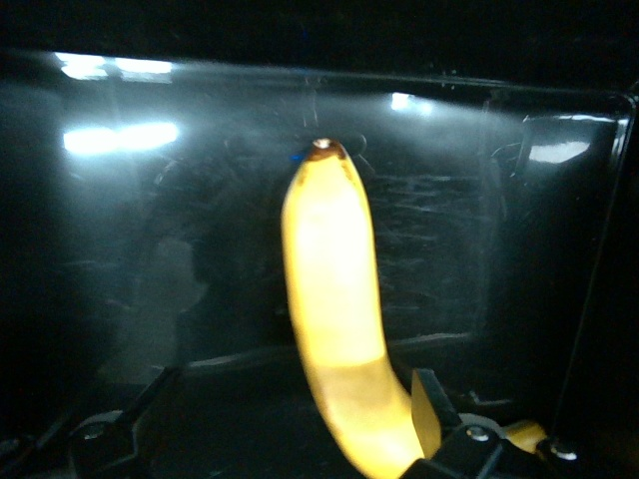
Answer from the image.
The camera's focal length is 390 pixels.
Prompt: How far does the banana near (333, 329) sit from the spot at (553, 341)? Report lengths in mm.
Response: 126 millimetres

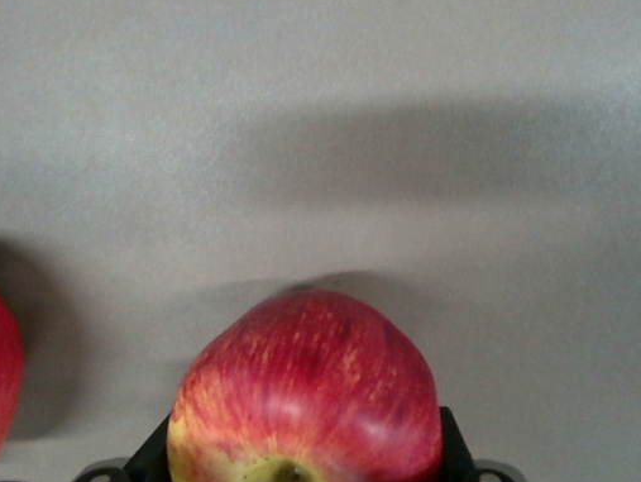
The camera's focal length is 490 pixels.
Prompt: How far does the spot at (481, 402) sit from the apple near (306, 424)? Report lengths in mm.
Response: 92 millimetres

